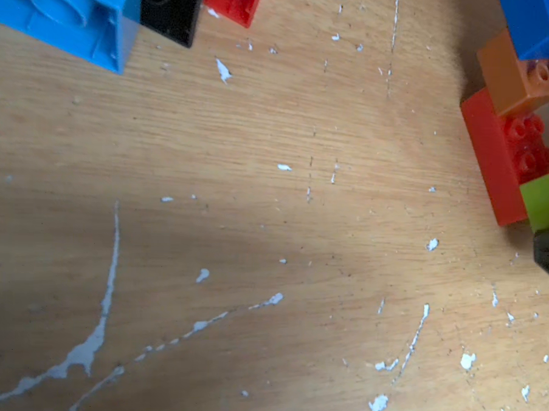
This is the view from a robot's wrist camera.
Work out which of pixel (19, 263) and pixel (385, 148) is closer to the camera. Pixel (19, 263).
How far are pixel (19, 263) and pixel (298, 274) from each other, in meters? Roughly is fine. 0.08 metres.
What depth does the camera see pixel (51, 173) at, in meters? Roughly is fine. 0.14 metres.
Can you tell how far pixel (405, 130) is from the camera, in meters? Roughly is fine. 0.19 metres.
Find the depth of pixel (298, 274). Answer in meters. Roughly is fine. 0.16 metres.
How far is pixel (448, 307) from where the picture was taken, in meters? Roughly is fine. 0.17 metres.
